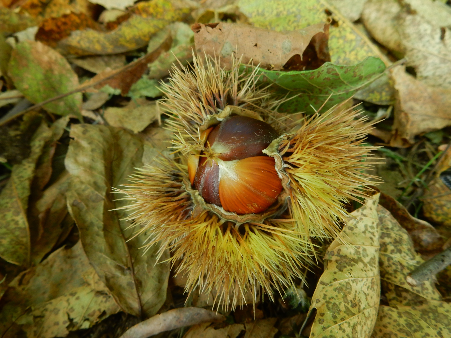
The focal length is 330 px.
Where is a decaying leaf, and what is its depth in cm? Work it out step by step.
Position in the image: (106, 224)
Edge pixels: (85, 124), (140, 315)
Apparent size = sqrt((140 - 85)^2 + (315 - 124)^2) = 199 px
Real size: about 8.0 cm
Depth = focal length * real size / apparent size = 330 * 8.0 / 199 = 13.3 cm
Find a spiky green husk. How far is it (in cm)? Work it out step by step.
Position in the image: (248, 243)
Edge pixels: (159, 252), (356, 113)
Apparent size = sqrt((356 - 159)^2 + (252 - 113)^2) = 241 px
Real size: about 8.1 cm
Depth = focal length * real size / apparent size = 330 * 8.1 / 241 = 11.1 cm
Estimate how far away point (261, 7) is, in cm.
14.6
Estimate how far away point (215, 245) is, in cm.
10.6
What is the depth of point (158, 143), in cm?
15.1
